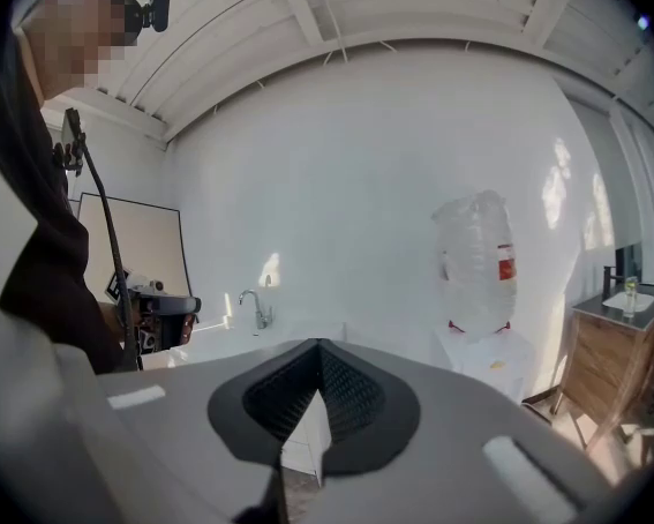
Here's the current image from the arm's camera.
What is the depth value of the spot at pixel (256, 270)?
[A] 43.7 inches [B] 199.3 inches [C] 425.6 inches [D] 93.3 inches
[A]

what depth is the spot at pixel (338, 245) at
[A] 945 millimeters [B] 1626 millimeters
[A]

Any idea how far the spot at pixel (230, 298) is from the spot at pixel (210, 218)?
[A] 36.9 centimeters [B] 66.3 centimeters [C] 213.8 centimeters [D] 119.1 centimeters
[B]

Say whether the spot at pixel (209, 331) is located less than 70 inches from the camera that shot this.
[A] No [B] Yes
[B]

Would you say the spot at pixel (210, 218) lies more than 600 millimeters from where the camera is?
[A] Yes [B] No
[A]

